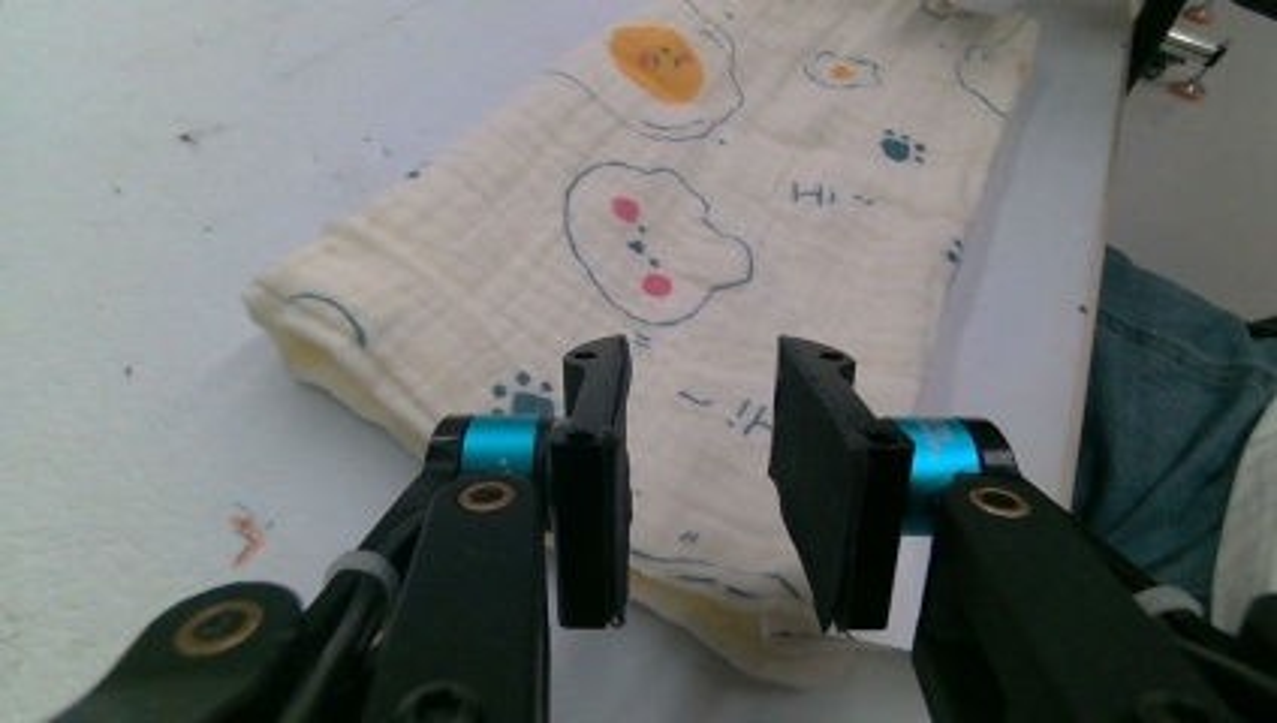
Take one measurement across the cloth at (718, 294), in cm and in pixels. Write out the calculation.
True size ≈ 14.7 cm
Edge pixels: (383, 192), (922, 356)
Apparent size = √((922 - 383)² + (356 - 192)²) = 563 px
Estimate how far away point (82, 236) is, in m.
0.17
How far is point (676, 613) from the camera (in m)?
0.12
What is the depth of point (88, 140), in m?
0.19
